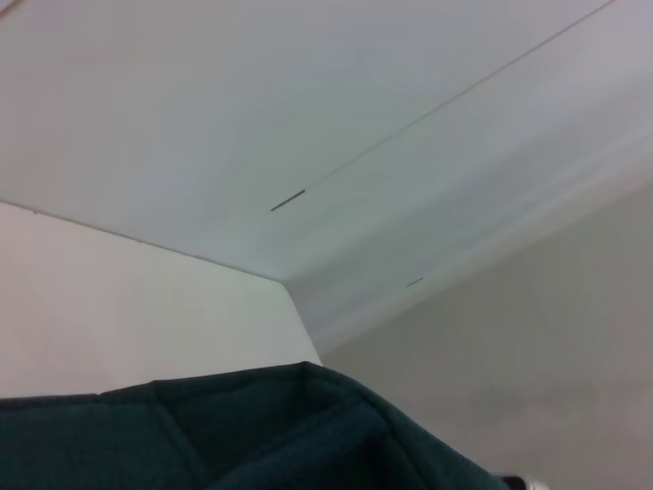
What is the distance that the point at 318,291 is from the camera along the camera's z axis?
1021mm

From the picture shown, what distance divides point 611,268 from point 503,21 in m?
1.033

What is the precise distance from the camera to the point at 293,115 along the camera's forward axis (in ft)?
1.615

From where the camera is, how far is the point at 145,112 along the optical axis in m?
0.413

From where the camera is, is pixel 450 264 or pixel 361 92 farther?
pixel 450 264

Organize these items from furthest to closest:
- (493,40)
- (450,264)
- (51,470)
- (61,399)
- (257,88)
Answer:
(450,264) → (493,40) → (257,88) → (61,399) → (51,470)

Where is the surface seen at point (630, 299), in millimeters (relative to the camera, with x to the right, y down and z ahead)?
(675, 113, 1368)

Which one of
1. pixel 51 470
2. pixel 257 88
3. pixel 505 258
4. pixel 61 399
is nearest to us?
pixel 51 470

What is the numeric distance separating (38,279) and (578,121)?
0.659 meters

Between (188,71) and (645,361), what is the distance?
4.256 ft

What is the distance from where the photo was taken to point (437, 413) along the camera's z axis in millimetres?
1467

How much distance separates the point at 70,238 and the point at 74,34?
0.200 m

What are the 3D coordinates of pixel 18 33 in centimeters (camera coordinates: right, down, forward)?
(-15.1, -10.8, 31.5)

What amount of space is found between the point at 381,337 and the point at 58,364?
115.8 centimetres

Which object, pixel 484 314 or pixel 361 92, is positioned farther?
pixel 484 314

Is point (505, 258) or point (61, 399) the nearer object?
point (61, 399)

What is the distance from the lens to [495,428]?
1.437m

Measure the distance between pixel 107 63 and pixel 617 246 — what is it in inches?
50.40

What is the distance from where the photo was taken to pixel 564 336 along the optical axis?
140.1 cm

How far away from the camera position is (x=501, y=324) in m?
1.435

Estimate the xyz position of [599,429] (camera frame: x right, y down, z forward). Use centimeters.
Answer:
(61.5, 40.1, 138.4)

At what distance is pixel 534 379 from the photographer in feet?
4.650

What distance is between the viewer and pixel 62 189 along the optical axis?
1.489 feet
